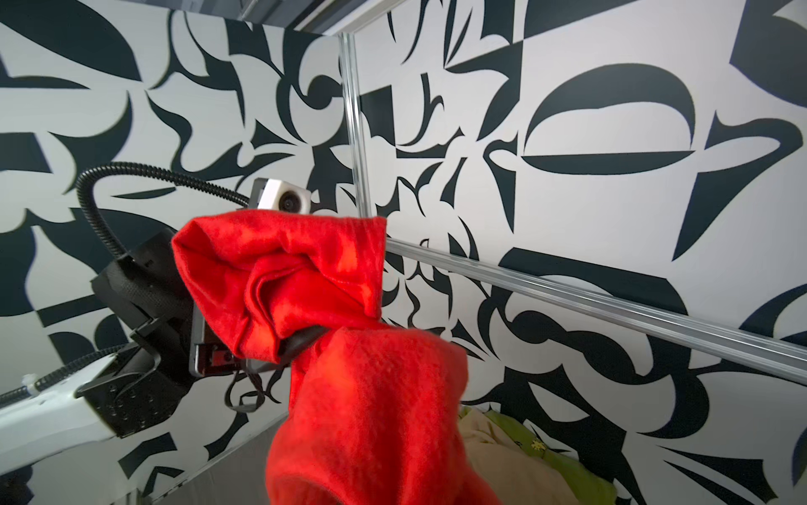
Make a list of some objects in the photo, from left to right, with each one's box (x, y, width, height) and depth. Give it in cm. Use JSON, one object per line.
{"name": "beige cloth", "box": [458, 409, 121, 96], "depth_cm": 52.4}
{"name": "green cloth", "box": [459, 407, 158, 98], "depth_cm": 52.4}

